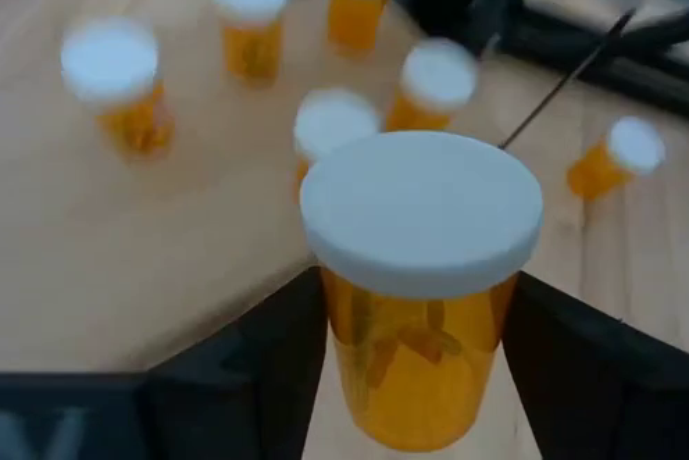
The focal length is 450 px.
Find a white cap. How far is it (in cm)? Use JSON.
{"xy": [422, 200], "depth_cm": 8.0}
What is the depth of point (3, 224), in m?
0.244
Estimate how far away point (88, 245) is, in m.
0.250
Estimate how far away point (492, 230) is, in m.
0.075
